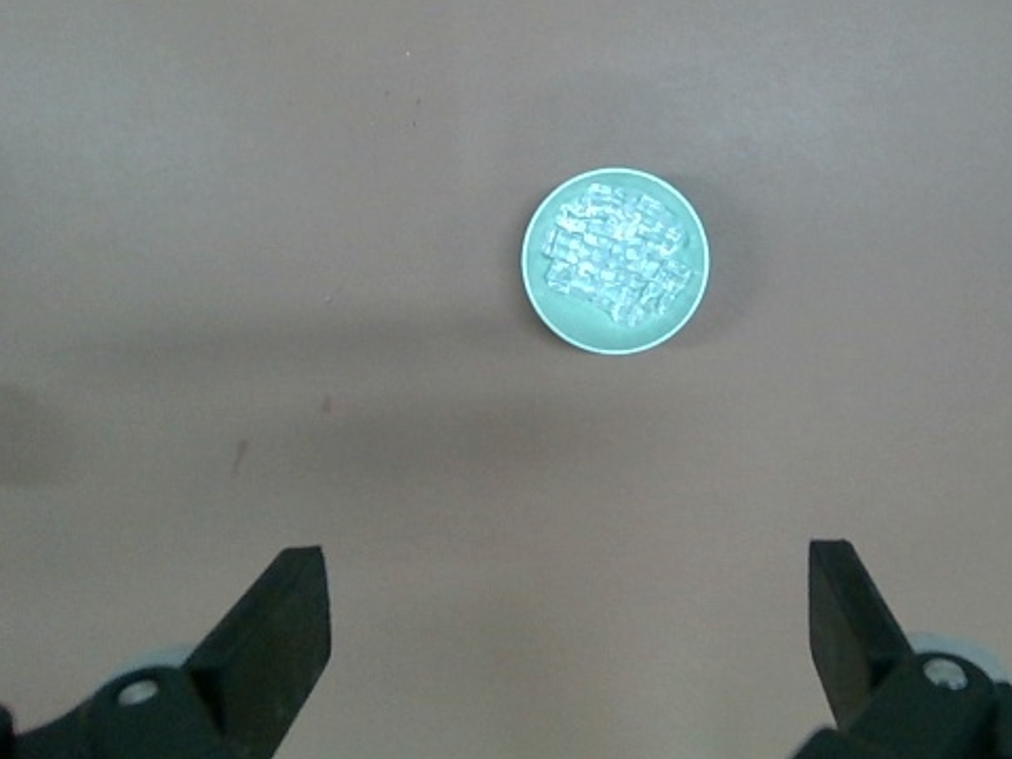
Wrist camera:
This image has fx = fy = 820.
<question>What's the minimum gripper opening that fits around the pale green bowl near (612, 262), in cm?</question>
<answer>About 13.7 centimetres across.</answer>
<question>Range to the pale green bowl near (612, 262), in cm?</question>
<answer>I'd say 61.6 centimetres.</answer>
